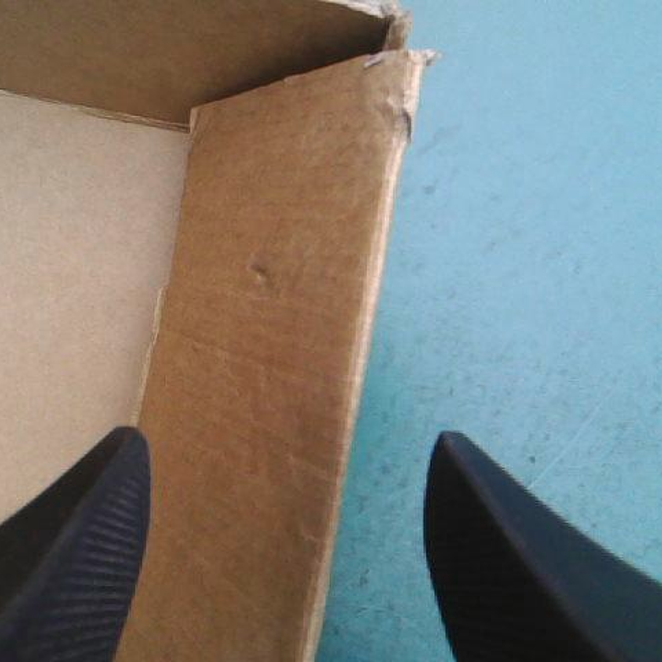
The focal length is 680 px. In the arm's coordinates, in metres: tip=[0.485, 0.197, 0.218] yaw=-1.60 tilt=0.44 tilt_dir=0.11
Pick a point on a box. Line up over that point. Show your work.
Box: pixel (117, 207)
Spot straight below the gripper: (302, 413)
Offset right in the picture ≈ -0.071 m
Offset up in the picture ≈ 0.075 m
Picture right, in the arm's axes = (cos(yaw), sin(yaw)) = (cos(-1.60), sin(-1.60)) = (-0.029, -1.000)
Picture up, in the arm's axes = (-sin(yaw), cos(yaw)) = (1.000, -0.029)
Move = offset right * picture right + offset up * picture up = -0.071 * (-0.029, -1.000) + 0.075 * (1.000, -0.029) = (0.077, 0.069) m
Target = tip + move = (0.485, 0.197) + (0.077, 0.069) = (0.562, 0.266) m
Distance to move = sqrt(0.077^2 + 0.069^2) = 0.103 m
Lined up before moving (within 0.02 m)? 0.103 >= 0.02, so no
